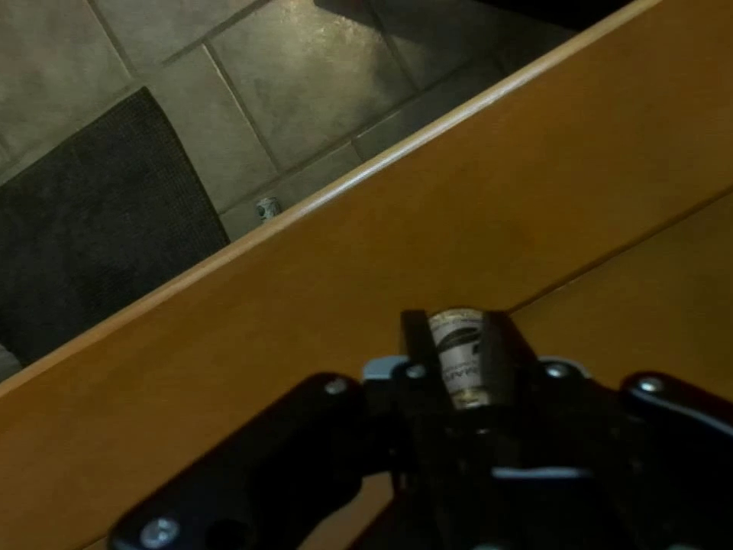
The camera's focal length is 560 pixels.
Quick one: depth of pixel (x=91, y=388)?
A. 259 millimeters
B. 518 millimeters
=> A. 259 millimeters
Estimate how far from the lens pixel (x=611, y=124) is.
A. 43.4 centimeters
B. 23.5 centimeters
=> B. 23.5 centimeters
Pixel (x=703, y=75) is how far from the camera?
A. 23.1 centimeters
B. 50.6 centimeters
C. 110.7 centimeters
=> A. 23.1 centimeters
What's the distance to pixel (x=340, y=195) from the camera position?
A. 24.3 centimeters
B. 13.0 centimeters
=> A. 24.3 centimeters
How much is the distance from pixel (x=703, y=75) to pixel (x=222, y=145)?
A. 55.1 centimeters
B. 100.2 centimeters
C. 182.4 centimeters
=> B. 100.2 centimeters
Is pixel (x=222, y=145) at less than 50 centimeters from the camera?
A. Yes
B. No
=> B. No
